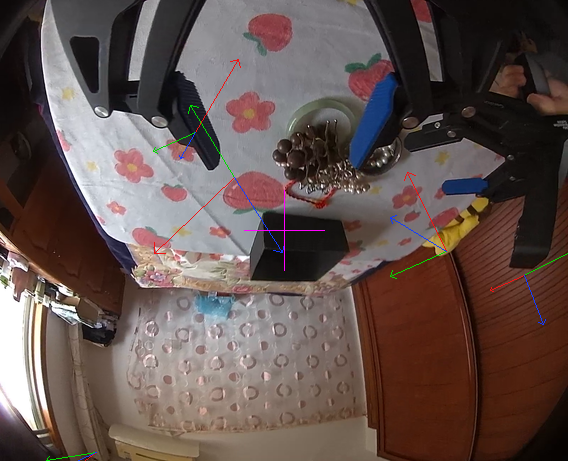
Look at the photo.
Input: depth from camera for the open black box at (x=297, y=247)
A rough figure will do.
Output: 286 mm
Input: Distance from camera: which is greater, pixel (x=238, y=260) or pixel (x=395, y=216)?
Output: pixel (x=238, y=260)
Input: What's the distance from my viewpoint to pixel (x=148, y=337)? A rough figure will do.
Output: 1532 mm
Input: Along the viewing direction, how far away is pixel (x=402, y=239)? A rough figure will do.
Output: 423 mm
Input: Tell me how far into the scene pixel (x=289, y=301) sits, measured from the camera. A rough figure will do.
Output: 2175 mm
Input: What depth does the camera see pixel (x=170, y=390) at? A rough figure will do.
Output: 1323 mm
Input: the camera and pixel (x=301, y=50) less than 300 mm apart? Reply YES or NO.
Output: YES
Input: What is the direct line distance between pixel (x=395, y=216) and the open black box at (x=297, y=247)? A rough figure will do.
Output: 188 mm
